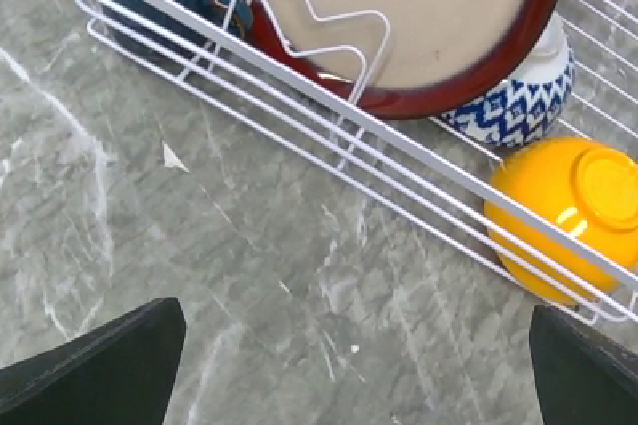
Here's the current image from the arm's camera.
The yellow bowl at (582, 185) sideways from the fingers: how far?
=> 12.2 centimetres right to line up with the yellow bowl at (582, 185).
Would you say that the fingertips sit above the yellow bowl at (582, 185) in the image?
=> No.
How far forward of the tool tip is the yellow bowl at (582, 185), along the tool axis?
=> Estimated 17.8 centimetres.
